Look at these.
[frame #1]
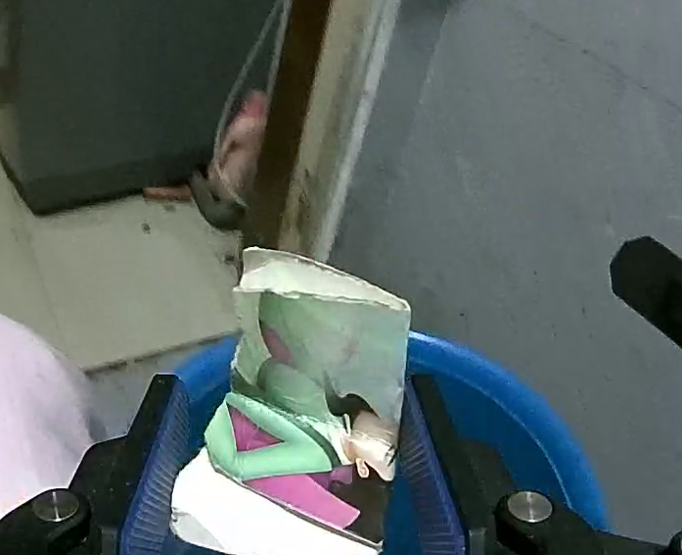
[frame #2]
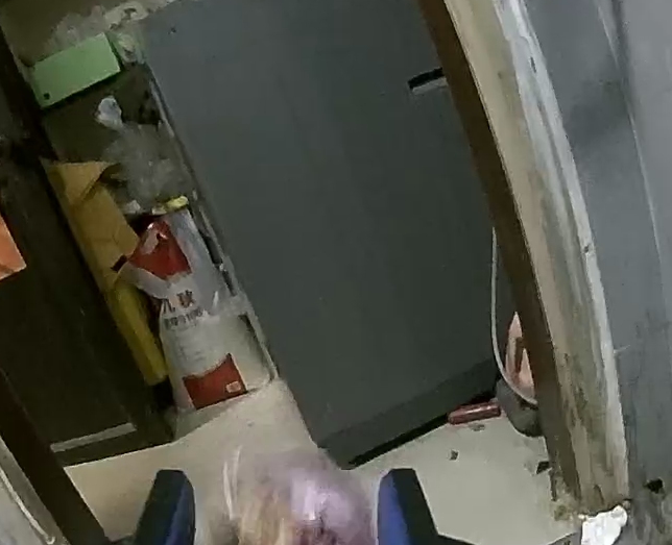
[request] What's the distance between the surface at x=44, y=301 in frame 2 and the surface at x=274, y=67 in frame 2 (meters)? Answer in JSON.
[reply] {"answer_m": 0.825}
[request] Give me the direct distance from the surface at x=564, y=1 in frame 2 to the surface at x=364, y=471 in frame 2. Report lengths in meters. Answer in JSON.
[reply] {"answer_m": 0.852}
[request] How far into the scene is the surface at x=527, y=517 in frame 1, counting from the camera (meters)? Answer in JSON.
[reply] {"answer_m": 0.079}
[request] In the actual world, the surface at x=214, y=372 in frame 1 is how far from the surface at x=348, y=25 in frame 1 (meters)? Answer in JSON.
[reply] {"answer_m": 0.520}
